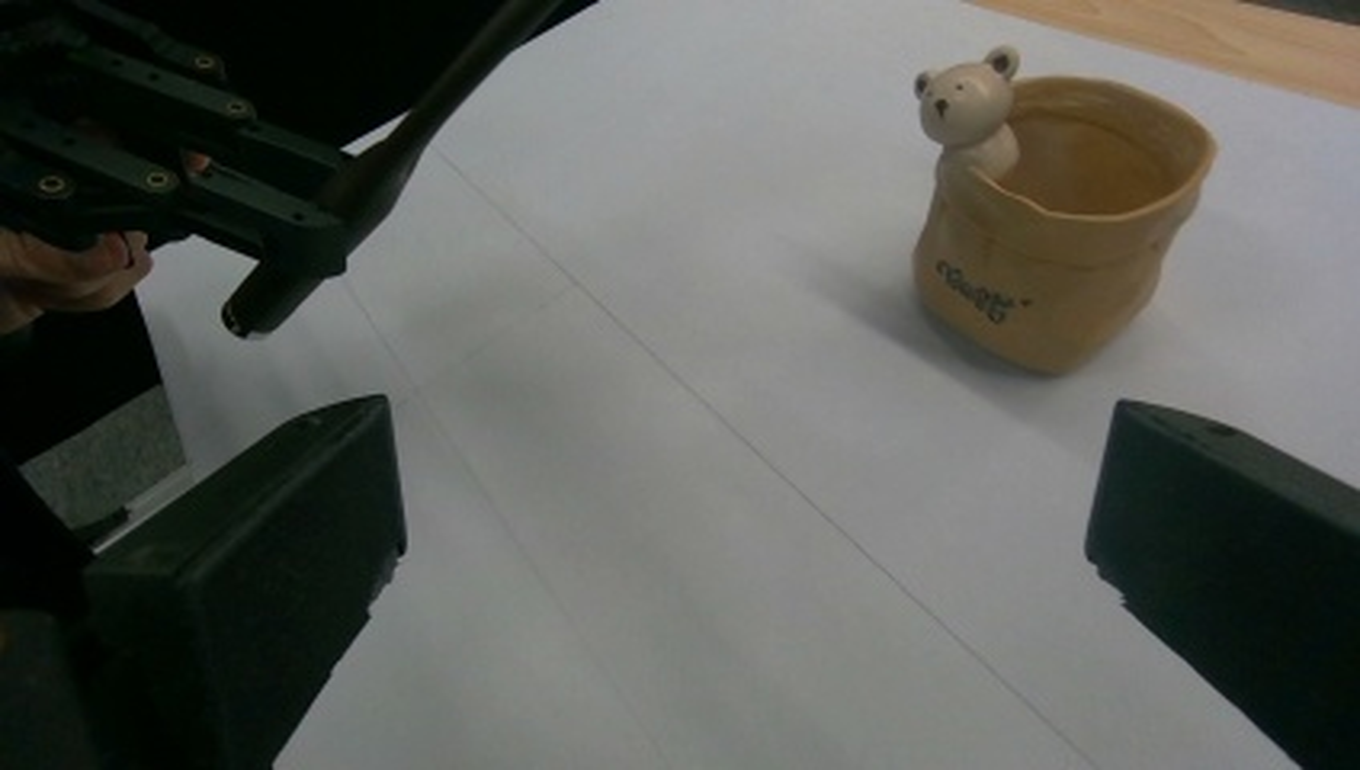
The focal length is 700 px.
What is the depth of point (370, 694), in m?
0.246
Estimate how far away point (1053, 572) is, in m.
0.220
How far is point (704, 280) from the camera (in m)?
0.331
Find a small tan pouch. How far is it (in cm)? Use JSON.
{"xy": [1040, 248], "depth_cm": 21.5}
